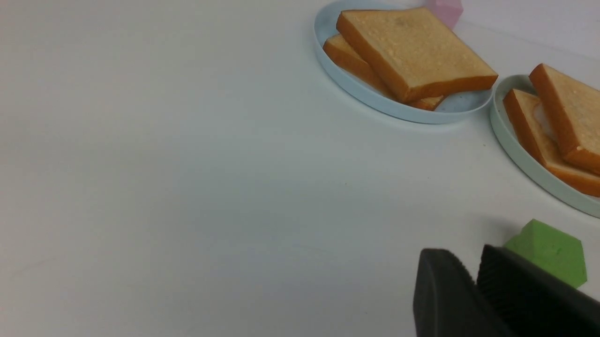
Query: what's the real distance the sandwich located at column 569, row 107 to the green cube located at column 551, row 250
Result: 169 mm
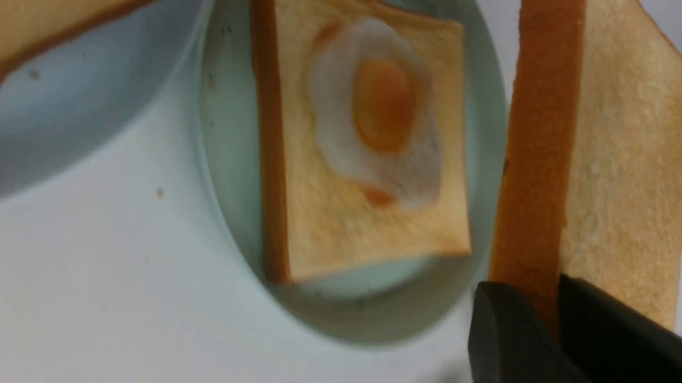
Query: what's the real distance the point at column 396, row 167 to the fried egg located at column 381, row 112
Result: 25 mm
